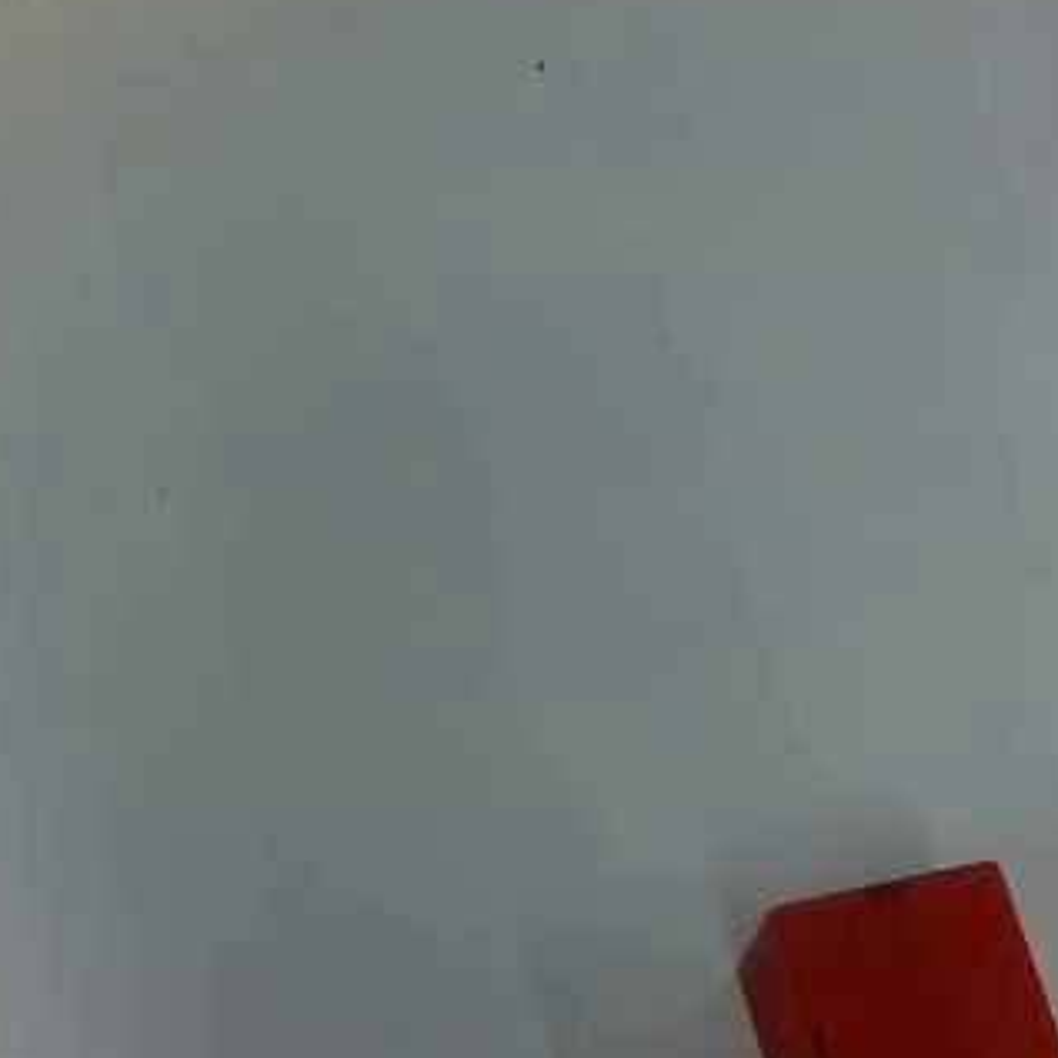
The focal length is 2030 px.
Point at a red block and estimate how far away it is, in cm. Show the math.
Pixel: (906, 1016)
Edges: (763, 1053), (1038, 971)
Size in the image = sqrt((1038 - 763)^2 + (1053 - 971)^2) = 287 px
Actual size: about 6.2 cm
Depth = focal length * actual size / size in the image = 2030 * 6.2 / 287 = 43.9 cm
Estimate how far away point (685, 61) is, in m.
0.57
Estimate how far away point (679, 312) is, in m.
0.54
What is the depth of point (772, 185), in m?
0.55
